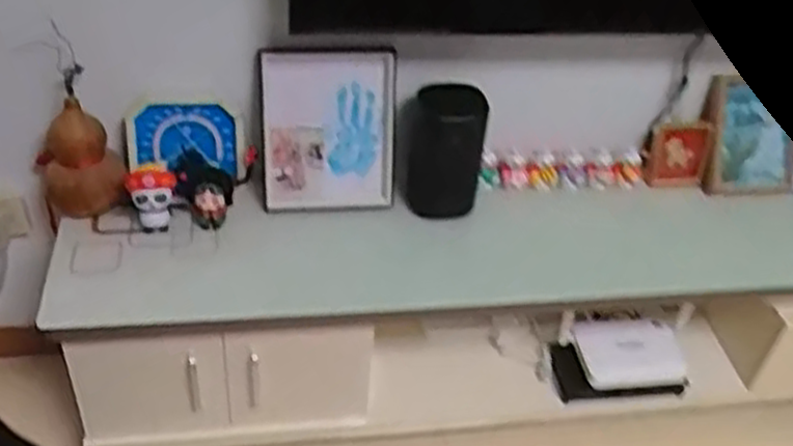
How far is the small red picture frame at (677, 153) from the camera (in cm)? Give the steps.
Opposite edges: (647, 154), (709, 153)
True size ≈ 11.4 cm
Size in pixels = √((709 − 647)² + (154 − 153)²) = 62 px
Focal length ≈ 820 px
Distance from the camera = focal length × true size / size in pixels = 820 × 11.4 / 62 = 150.8 cm
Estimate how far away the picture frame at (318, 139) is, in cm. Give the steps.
Opposite edges: (327, 48), (327, 209)
True size ≈ 27.3 cm
Size in pixels = 209 − 48 = 161 px
Distance from the camera = focal length × true size / size in pixels = 820 × 27.3 / 161 = 139.0 cm
